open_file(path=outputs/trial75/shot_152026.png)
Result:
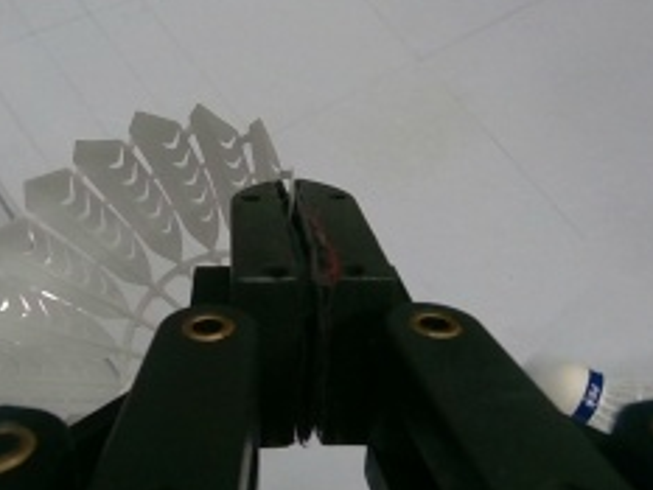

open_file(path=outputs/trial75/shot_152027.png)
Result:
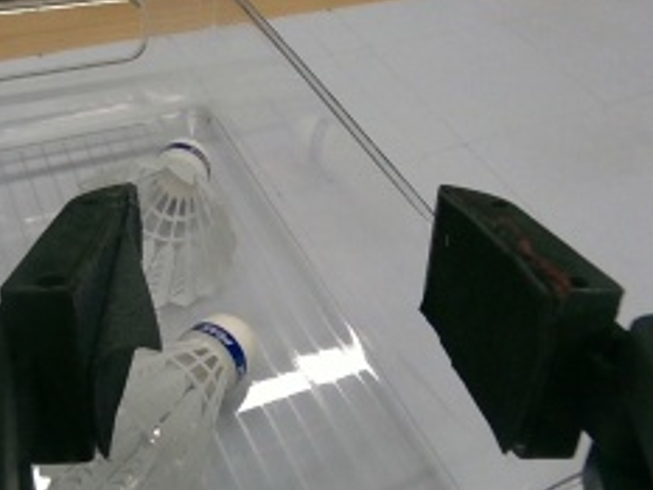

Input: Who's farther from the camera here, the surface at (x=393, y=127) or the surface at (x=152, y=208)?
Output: The surface at (x=393, y=127)
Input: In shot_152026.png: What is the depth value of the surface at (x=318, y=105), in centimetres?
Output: 31.3 cm
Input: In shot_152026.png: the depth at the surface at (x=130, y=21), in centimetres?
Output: 29.6 cm
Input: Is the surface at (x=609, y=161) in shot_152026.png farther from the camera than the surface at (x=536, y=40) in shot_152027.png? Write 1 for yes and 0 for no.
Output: 0
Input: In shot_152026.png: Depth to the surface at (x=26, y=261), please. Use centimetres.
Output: 16.4 cm
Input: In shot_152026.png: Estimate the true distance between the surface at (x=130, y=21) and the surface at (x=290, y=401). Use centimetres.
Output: 26.5 cm
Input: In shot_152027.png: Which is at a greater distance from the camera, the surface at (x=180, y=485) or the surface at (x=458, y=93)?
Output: The surface at (x=458, y=93)
